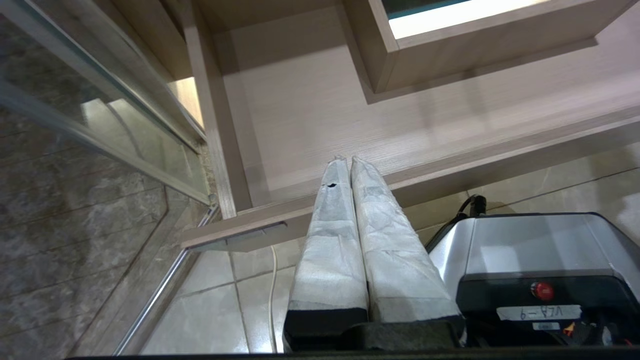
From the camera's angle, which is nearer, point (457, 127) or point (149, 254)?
point (457, 127)

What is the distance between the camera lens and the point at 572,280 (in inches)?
19.78

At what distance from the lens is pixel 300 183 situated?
1.722 ft

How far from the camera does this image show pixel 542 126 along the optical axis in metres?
0.547

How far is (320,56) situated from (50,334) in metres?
0.811

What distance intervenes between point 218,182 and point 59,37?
0.238 metres

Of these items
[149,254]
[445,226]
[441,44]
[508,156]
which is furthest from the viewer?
[149,254]

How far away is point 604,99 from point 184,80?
30.47 inches

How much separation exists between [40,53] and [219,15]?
0.290 metres

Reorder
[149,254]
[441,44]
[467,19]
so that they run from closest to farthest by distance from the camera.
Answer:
[441,44]
[467,19]
[149,254]

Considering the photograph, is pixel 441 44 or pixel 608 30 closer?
pixel 441 44

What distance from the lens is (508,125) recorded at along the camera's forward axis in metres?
0.549

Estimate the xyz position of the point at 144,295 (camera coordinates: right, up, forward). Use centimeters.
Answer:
(-38.3, -24.0, 70.4)

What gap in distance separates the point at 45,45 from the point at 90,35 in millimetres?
77

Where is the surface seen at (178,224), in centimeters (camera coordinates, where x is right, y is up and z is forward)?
(-32.1, -8.7, 73.0)

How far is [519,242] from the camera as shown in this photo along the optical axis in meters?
0.515

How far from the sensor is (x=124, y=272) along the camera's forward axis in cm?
71.9

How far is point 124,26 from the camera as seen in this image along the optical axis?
1.533 feet

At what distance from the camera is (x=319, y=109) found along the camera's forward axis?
55.3 centimetres

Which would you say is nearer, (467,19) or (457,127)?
(457,127)

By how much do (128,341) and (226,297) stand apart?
0.695 feet

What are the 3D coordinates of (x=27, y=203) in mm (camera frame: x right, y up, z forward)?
(-695, -41, 766)

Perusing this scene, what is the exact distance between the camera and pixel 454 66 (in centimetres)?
54.0
